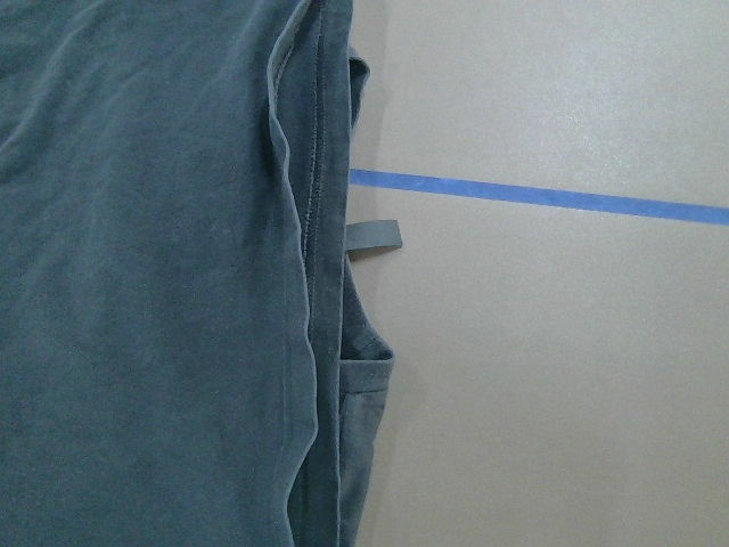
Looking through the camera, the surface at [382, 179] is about 31 centimeters away.
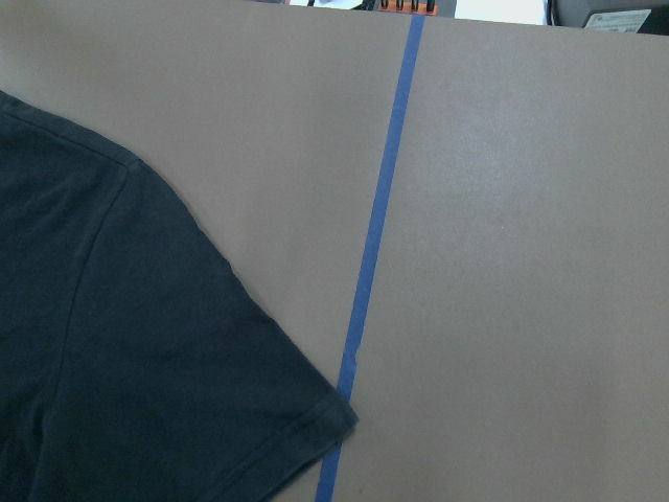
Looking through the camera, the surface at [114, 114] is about 39 centimeters away.
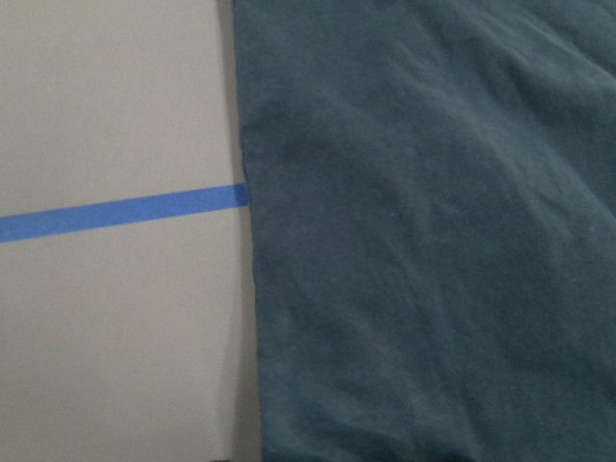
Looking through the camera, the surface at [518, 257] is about 19 centimeters away.
